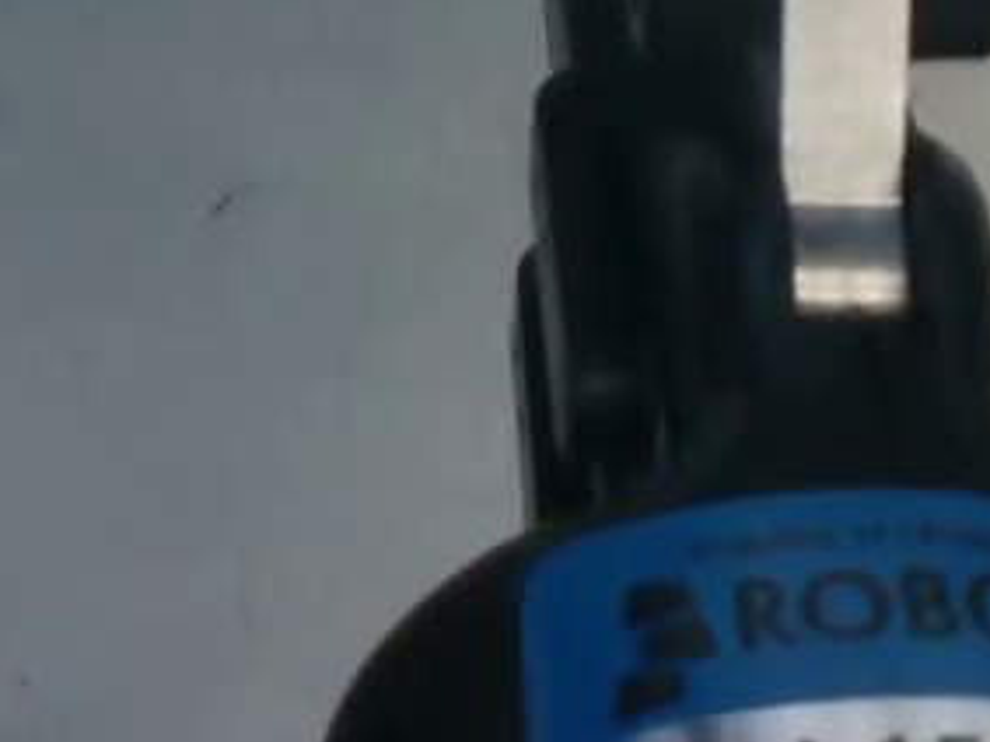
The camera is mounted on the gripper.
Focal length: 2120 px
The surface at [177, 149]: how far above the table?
0.0 centimetres.

